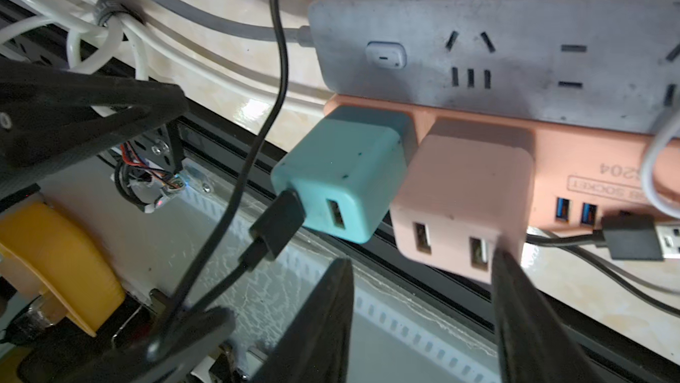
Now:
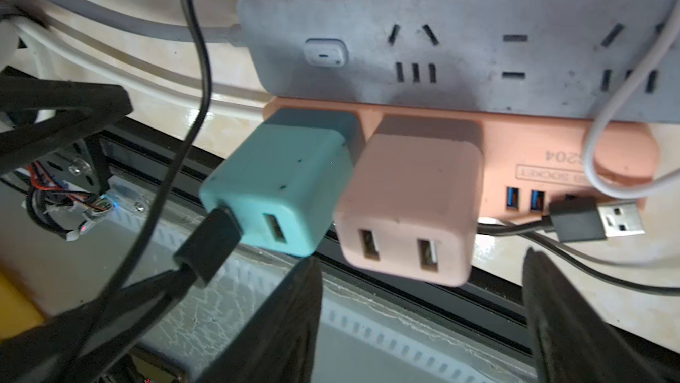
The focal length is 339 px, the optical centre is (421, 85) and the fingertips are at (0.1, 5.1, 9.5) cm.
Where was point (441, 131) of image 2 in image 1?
[493, 136]
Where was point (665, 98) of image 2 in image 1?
out of view
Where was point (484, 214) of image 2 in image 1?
[532, 223]
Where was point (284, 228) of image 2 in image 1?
[343, 215]
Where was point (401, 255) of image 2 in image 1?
[452, 251]
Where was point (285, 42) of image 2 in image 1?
[349, 43]
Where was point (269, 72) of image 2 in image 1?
[332, 71]
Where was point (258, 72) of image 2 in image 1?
[322, 71]
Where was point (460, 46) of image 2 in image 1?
[516, 54]
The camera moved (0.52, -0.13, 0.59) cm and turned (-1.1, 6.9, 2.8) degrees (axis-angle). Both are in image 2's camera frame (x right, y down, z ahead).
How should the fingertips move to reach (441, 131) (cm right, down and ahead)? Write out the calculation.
In image 1: (493, 136)
Lens distortion: small
Without the rotation = (493, 136) rotated by (1.1, -6.9, -2.8) degrees = (453, 126)
Parallax in x = 453 - 441 = 12 px
Pixels from centre = 453 - 421 = 32 px
Depth = (focal length × move right - pixels from centre × move ahead) / parallax = (339 × 0.52 - 32 × 0.59) / 12 = (176.28 - 18.88) / 12 = 157.4 / 12 = 13.1 cm
Right of the camera = (x - centre x) × depth / focal length = (441 - 421) × 13.1 / 339 = 0.8 cm
Down from the camera = (y - centre y) × depth / focal length = (131 - 85) × 13.1 / 339 = 1.8 cm
From the fingertips = (right, down, depth) - fingertips = (0.8, 1.8, 13.1) - (0.1, 5.1, 9.5) = (0.7, -3.3, 3.6) cm
Between the fingers? no
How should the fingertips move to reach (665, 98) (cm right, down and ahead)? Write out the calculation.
In image 1: out of view, so can't triangulate
Estimated depth ≈ 11.0 cm
Right of the camera = (x - centre x) × depth / focal length = (665 - 421) × 11.0 / 339 = 7.9 cm
Down from the camera = (y - centre y) × depth / focal length = (98 - 85) × 11.0 / 339 = 0.4 cm
From the fingertips = (right, down, depth) - fingertips = (7.9, 0.4, 11.0) - (0.1, 5.1, 9.5) = (7.8, -4.7, 1.5) cm
Between the fingers? no
